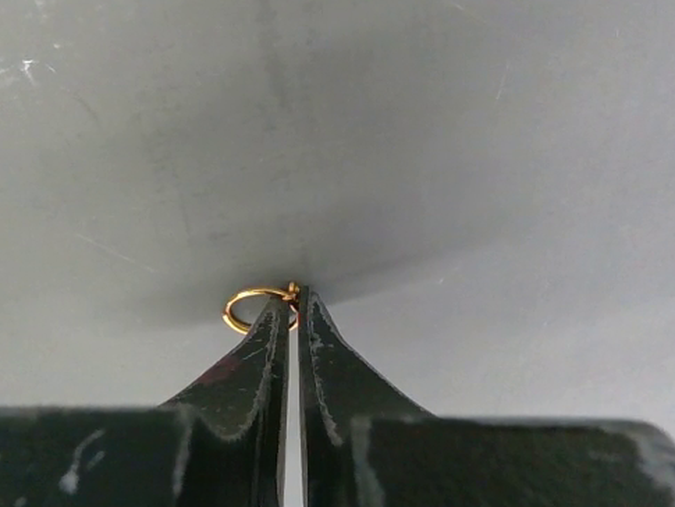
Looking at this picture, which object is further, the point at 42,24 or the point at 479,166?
the point at 479,166

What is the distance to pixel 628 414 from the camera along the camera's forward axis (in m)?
0.23

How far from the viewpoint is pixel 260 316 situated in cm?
12.6

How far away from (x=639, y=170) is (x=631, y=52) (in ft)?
0.12

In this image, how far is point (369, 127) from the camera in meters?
0.12

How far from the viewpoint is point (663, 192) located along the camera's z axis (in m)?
0.15

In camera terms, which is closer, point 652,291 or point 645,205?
point 645,205

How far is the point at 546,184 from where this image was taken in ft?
0.47

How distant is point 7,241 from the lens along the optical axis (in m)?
0.12

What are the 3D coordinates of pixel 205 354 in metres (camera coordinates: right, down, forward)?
(-0.038, 0.029, 0.157)

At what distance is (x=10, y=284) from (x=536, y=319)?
15.3 cm

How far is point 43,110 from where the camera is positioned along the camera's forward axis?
0.10 meters

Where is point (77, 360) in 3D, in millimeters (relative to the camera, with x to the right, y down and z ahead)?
(-72, 29, 147)

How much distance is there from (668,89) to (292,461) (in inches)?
4.80

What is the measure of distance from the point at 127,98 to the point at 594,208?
0.407 feet

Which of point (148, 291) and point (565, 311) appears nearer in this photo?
point (148, 291)

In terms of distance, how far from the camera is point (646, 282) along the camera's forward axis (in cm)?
18.0
